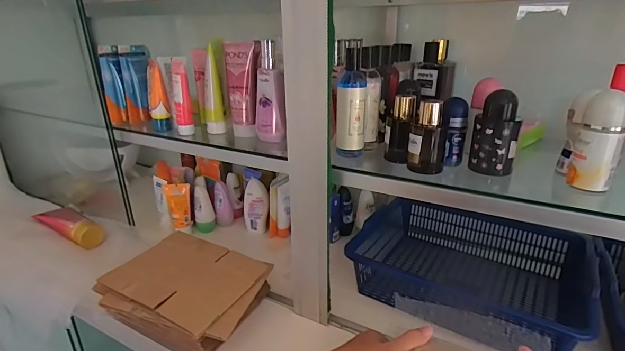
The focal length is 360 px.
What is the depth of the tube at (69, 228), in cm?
74.5
